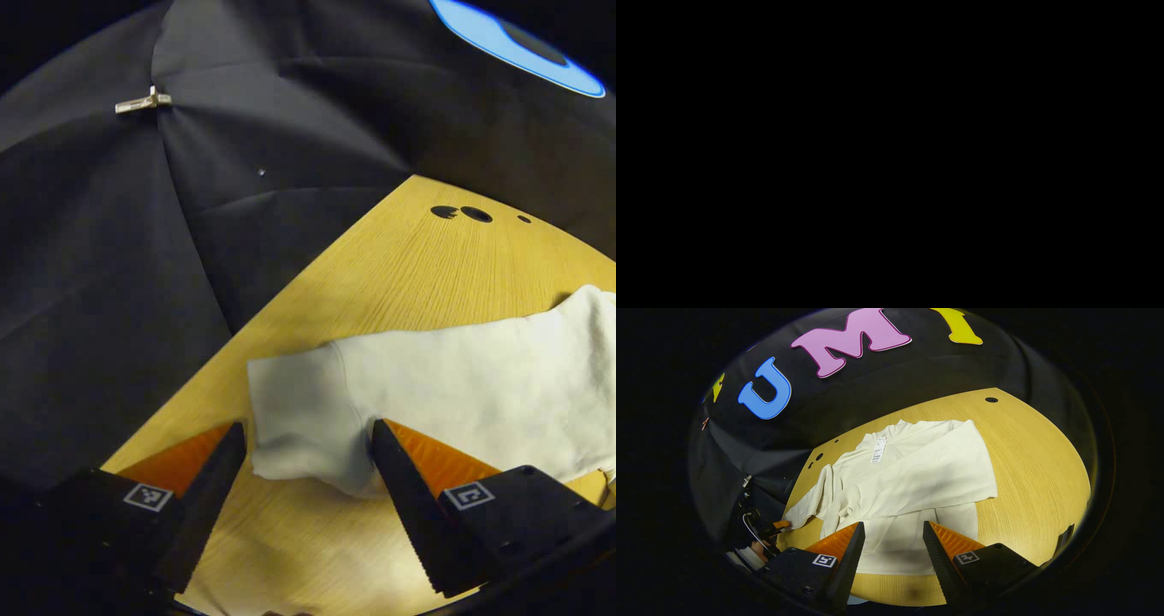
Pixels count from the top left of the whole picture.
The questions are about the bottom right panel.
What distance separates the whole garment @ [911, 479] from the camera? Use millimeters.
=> 297 mm.
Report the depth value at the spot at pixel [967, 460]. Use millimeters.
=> 256 mm.
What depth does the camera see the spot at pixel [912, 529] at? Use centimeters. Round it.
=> 22 cm.
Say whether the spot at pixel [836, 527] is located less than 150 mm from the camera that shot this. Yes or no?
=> No.
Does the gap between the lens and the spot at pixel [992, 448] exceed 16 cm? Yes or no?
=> Yes.
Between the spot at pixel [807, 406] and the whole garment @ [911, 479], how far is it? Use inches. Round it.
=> 21 in.
